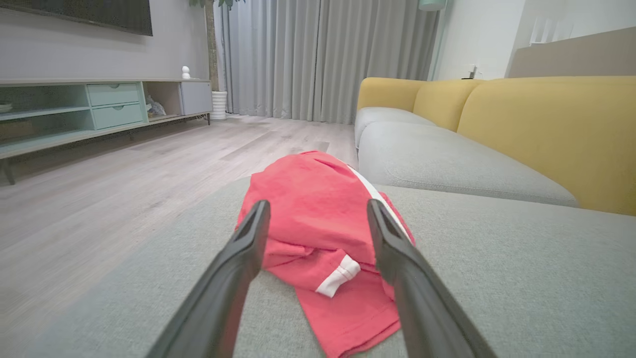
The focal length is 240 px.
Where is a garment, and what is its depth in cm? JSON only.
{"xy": [318, 213], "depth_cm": 25.6}
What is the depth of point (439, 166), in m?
0.707
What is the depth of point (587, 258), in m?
0.287
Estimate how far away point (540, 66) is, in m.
1.290
